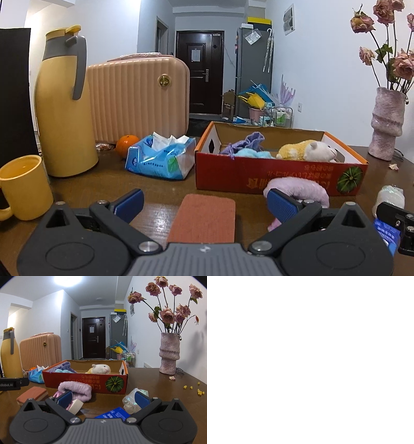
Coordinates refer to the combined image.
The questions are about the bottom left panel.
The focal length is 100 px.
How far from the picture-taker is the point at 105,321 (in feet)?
13.897

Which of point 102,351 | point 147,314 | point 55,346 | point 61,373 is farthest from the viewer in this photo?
point 102,351

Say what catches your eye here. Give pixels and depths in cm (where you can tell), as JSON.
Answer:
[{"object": "purple cloth", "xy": [64, 366], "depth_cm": 34.8}, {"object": "blue packet", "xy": [114, 415], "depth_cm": 18.3}, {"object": "red cardboard box", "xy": [80, 379], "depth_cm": 30.9}, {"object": "terracotta sponge", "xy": [32, 394], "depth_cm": 22.8}, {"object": "crinkly clear bag", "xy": [130, 401]}, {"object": "yellow-and-white plush", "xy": [101, 369], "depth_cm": 33.0}]

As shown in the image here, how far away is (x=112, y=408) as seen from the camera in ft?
0.786

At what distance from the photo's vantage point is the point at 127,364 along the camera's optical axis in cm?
203.5

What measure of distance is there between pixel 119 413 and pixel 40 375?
37.4cm

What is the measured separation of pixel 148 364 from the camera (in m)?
1.309

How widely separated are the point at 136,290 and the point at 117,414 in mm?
2151

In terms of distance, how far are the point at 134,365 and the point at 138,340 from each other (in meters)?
0.575

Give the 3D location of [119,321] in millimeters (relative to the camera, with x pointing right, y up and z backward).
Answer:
(501, 1495, -2712)

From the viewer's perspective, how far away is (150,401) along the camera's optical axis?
88mm

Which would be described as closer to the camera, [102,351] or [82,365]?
[82,365]

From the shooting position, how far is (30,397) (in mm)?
213

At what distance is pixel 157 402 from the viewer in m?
0.076

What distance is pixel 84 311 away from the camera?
4.104 metres

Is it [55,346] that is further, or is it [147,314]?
[147,314]

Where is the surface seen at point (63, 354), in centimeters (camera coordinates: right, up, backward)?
(-124.0, 45.3, -275.7)

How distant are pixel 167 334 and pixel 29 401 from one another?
1.919 ft
